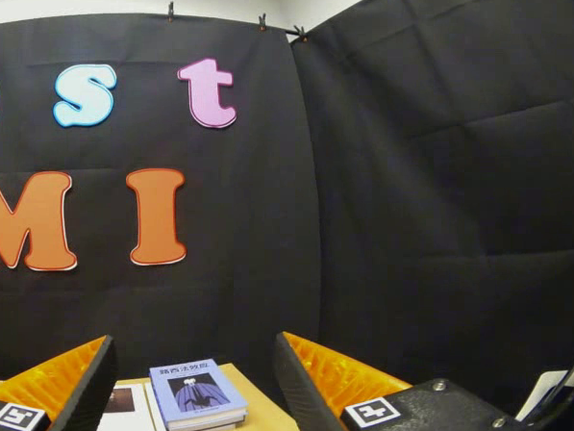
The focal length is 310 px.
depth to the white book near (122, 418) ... 46 cm
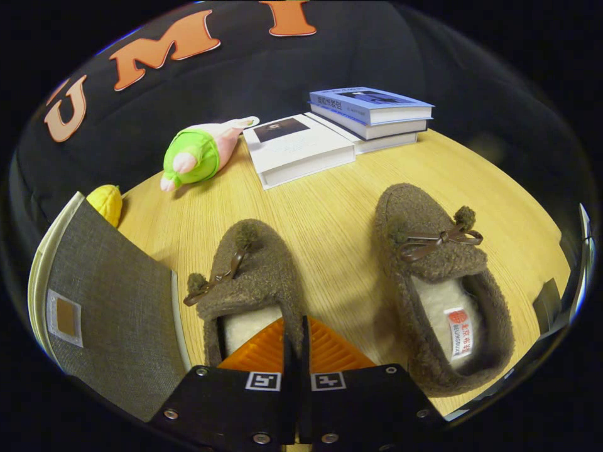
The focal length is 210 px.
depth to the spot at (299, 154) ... 30 cm
